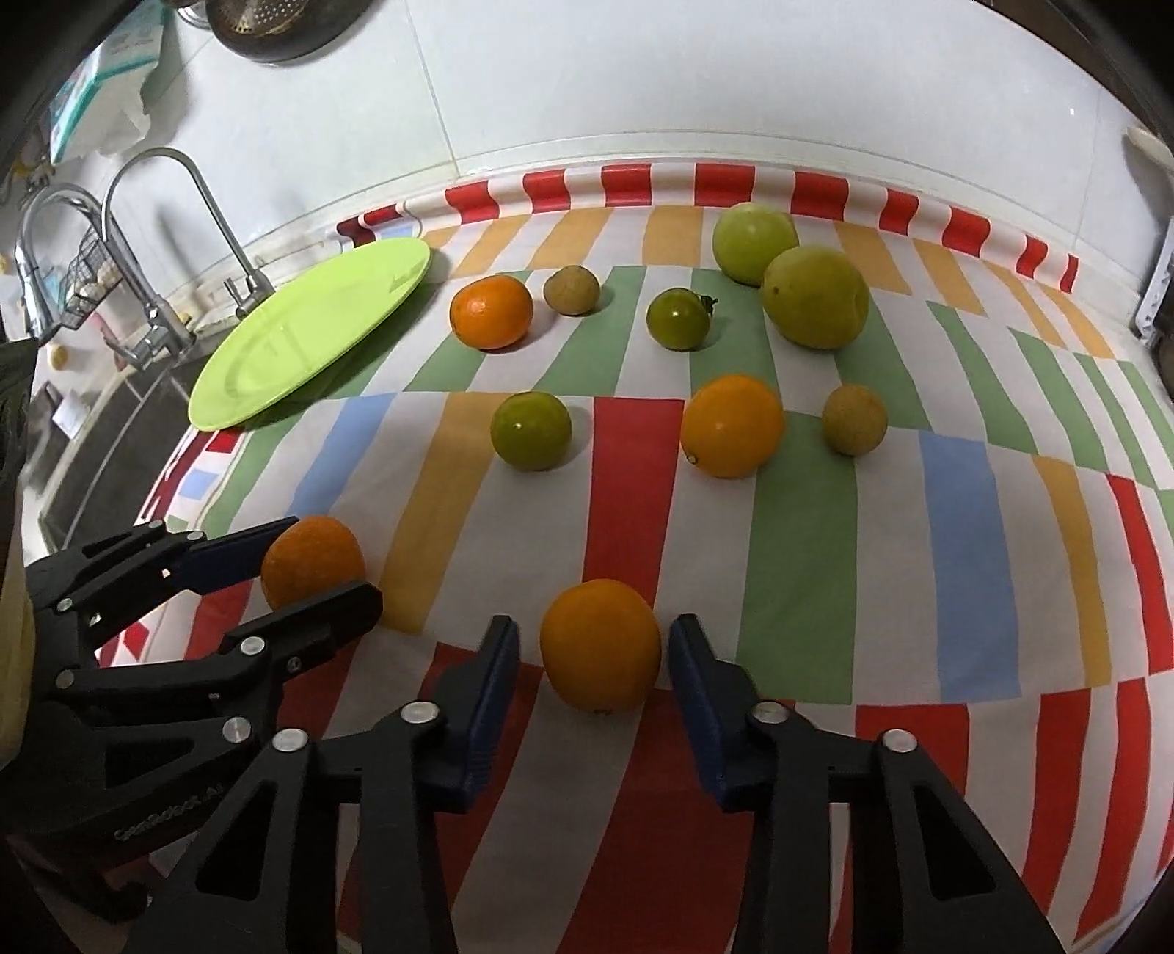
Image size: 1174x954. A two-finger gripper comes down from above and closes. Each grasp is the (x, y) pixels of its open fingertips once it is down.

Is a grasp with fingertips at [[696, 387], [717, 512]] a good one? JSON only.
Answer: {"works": true}

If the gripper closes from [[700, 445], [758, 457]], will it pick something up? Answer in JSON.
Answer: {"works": false, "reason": "too_narrow"}

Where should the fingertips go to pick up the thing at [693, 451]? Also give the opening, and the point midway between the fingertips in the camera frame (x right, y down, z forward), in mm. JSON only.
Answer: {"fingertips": [[662, 443], [795, 461]], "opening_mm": 48, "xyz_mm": [47, -19, 151]}

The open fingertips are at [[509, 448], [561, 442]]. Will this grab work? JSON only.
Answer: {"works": false, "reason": "too_narrow"}

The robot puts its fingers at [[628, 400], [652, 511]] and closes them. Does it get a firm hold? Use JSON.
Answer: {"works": false, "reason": "misses"}

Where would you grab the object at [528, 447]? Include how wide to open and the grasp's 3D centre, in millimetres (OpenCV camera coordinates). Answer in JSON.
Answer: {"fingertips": [[445, 482], [623, 403]], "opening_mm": 75, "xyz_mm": [-22, -24, 169]}

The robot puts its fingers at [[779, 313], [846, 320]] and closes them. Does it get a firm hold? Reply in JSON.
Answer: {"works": false, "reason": "too_narrow"}

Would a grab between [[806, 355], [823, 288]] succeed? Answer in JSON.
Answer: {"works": true}

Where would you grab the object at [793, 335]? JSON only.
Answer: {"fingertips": [[743, 311], [877, 324]]}

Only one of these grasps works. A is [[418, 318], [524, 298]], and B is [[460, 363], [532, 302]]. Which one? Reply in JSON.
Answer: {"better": "B", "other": "slips"}

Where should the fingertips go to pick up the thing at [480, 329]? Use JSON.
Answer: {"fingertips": [[439, 341], [563, 317]]}

